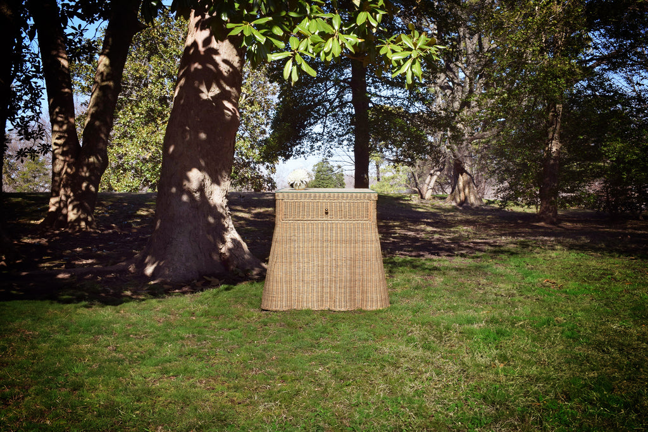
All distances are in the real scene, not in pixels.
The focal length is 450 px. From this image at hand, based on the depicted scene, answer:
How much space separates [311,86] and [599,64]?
10.4 meters

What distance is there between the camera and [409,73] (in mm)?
5094

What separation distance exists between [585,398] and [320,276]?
9.82 feet

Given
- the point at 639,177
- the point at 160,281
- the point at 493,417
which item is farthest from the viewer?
the point at 639,177

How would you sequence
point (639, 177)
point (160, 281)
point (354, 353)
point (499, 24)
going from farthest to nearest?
point (499, 24) → point (639, 177) → point (160, 281) → point (354, 353)

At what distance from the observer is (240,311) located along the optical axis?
5.63m

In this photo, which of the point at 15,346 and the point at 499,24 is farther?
the point at 499,24

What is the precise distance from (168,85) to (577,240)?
1816cm

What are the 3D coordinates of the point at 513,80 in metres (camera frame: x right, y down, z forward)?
(6.28, -4.50, 14.95)

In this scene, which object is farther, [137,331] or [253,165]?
[253,165]

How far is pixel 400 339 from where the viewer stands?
4.57 meters

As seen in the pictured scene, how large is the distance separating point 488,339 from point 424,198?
28749 mm

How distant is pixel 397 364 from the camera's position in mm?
3969

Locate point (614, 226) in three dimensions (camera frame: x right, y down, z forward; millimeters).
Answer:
(10656, 395, 16578)

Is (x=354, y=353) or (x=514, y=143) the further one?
(x=514, y=143)

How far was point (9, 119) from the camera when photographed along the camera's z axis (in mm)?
10719

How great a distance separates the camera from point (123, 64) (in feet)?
37.4

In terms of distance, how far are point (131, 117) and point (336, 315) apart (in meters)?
18.3

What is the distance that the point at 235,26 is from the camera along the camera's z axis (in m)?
5.17

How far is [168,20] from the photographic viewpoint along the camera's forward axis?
2086cm

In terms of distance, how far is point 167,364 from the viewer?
4.05 metres

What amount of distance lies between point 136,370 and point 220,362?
71cm

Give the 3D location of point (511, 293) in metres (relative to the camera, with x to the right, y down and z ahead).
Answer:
(2.69, 1.11, 6.48)
